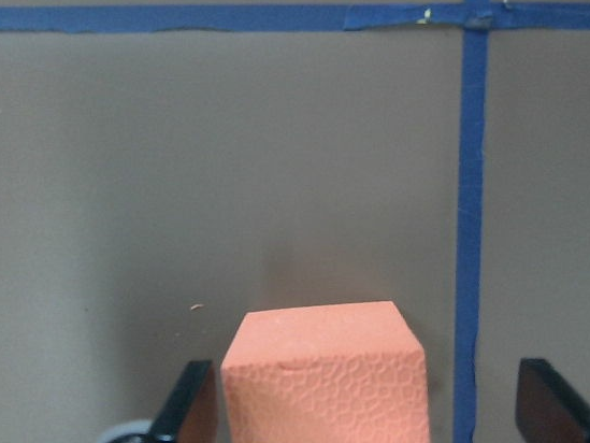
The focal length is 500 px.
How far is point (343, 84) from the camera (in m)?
0.195
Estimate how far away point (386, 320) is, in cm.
17.8
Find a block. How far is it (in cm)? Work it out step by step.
Location: (324, 382)
Opposite edges: (229, 421), (427, 404)
Size in pixels = √((427 − 229)² + (421 − 404)²) = 199 px
Physical size ≈ 5.9 cm
Distance = focal length × physical size / size in pixels = 500 × 5.9 / 199 = 14.8 cm
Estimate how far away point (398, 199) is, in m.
0.202
